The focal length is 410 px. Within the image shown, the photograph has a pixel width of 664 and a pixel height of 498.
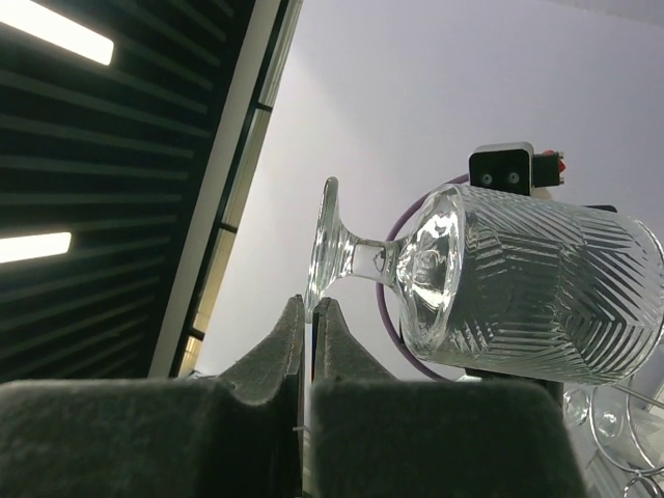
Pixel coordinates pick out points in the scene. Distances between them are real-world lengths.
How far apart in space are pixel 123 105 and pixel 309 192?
180.4 centimetres

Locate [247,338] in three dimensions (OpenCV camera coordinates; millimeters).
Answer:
(-218, 215, 1008)

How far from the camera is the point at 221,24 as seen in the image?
2644 mm

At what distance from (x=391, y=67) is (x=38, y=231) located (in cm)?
200.2

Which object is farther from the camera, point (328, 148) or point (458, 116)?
point (328, 148)

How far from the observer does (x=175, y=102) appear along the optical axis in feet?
8.274

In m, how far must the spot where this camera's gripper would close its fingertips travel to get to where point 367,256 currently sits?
0.025

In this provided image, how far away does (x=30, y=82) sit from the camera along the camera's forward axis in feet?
5.614

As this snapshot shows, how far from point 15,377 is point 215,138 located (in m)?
1.908

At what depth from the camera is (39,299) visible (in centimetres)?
215.9

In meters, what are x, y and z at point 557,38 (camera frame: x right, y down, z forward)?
(0.413, -0.396, 0.746)

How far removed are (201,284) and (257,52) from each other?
1764mm

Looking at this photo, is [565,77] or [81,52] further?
[81,52]

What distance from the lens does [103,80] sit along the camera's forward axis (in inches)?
79.63

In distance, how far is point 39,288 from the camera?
2124 mm

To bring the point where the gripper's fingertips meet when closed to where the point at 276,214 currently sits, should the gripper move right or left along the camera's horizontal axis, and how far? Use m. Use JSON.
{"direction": "left", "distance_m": 0.129}

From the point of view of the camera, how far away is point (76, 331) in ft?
8.101

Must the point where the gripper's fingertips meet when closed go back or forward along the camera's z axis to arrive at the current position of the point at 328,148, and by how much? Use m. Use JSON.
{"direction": "forward", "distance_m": 0.733}

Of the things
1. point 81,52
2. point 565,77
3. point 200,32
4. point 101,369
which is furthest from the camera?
point 101,369

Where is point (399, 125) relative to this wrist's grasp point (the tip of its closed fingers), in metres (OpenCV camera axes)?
(0.139, -0.281, 0.689)

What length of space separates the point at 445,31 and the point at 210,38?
227.6cm

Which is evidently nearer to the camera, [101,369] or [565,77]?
[565,77]

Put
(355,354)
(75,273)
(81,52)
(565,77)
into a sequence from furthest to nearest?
(75,273)
(81,52)
(565,77)
(355,354)

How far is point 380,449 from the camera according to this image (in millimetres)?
30

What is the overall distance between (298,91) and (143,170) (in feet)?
6.404

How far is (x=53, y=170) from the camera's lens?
1.955 m

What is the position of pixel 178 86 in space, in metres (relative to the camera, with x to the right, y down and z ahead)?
(-0.967, -1.023, 2.496)
